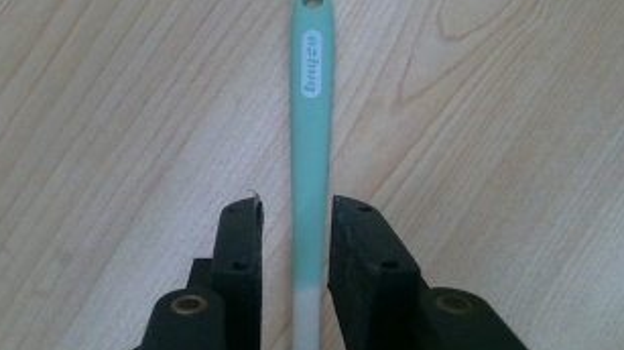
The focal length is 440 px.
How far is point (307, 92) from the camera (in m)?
0.154
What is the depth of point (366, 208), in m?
0.101
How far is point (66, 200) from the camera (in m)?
0.164
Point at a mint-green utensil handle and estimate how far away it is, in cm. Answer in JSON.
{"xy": [314, 11], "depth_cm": 15.5}
